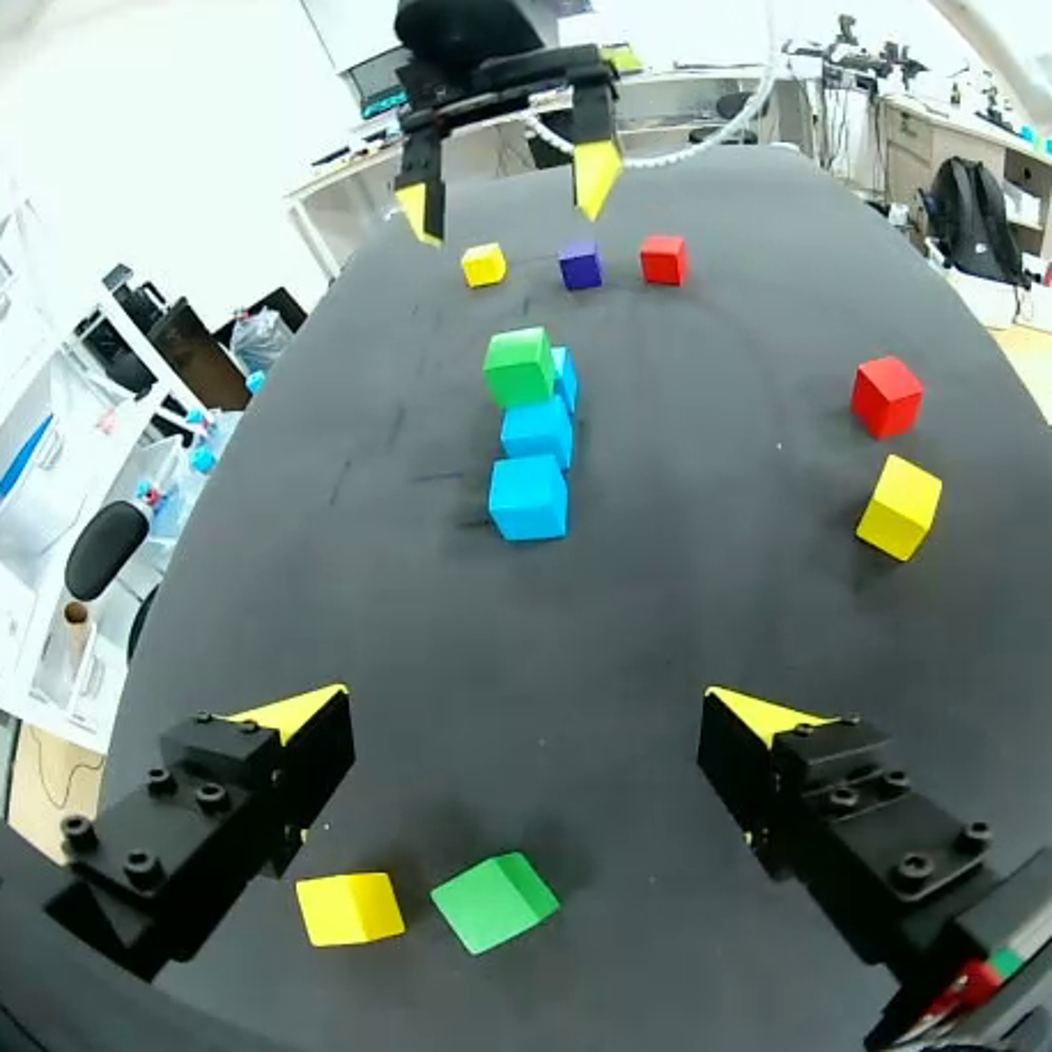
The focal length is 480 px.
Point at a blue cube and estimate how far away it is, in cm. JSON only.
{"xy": [529, 485], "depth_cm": 22.4}
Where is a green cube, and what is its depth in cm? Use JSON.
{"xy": [517, 357], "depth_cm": 23.4}
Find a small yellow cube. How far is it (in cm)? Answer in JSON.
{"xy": [483, 265], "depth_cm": 39.9}
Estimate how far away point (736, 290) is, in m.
0.313
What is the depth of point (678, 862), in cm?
13.9
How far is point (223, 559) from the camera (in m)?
0.311
